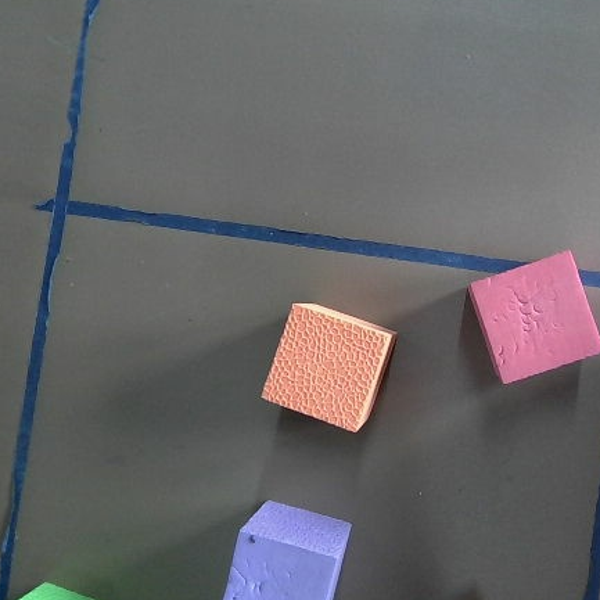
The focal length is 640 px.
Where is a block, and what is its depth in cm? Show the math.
Position in the image: (534, 313)
Opposite edges: (484, 335), (587, 300)
Apparent size = sqrt((587 - 484)**2 + (335 - 300)**2) = 109 px
Physical size ~ 6.1 cm
Distance from the camera = focal length * physical size / apparent size = 640 * 6.1 / 109 = 35.8 cm
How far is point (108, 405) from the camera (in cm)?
44.7
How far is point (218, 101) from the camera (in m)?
0.44
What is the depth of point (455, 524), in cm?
42.3
